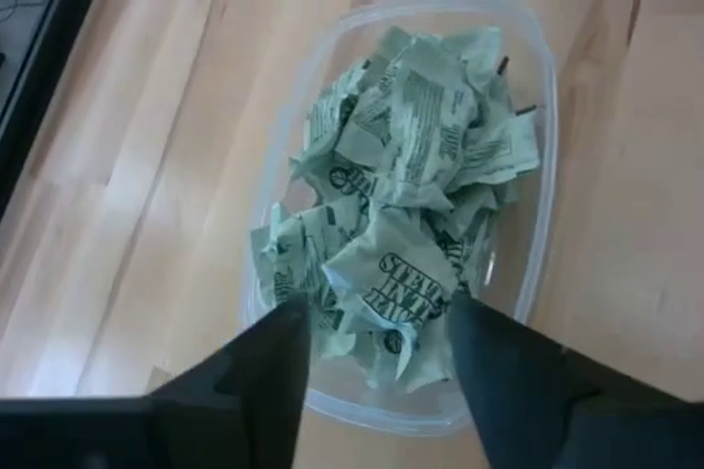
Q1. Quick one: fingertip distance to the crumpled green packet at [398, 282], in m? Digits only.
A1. 0.02

